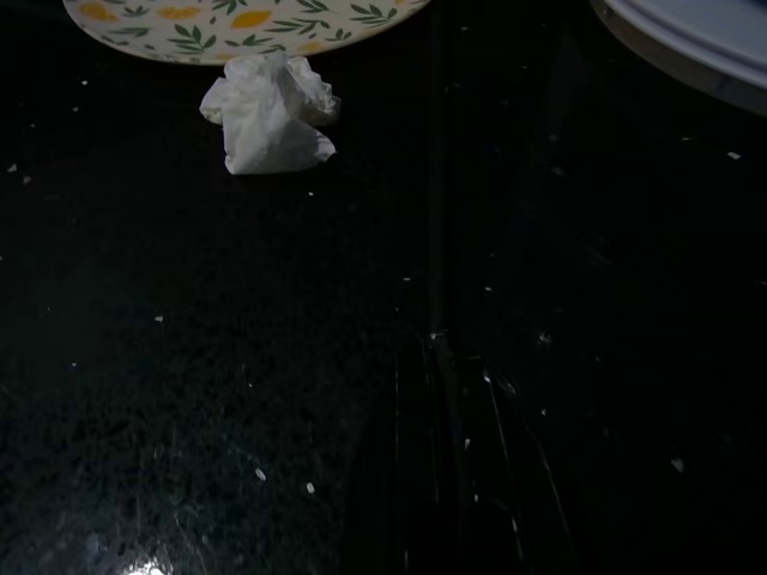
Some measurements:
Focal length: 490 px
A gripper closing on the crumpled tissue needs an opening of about 2.1 inches.
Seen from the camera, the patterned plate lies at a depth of 9.3 inches.
